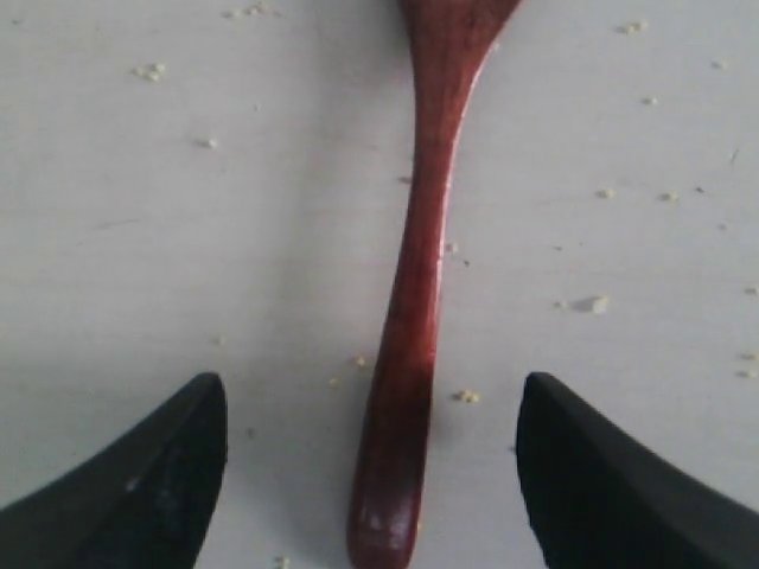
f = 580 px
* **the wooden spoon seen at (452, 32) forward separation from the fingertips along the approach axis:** 3 centimetres
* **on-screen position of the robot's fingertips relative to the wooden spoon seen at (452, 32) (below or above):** Below
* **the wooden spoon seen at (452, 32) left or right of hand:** Right
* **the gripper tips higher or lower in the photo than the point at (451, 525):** Higher
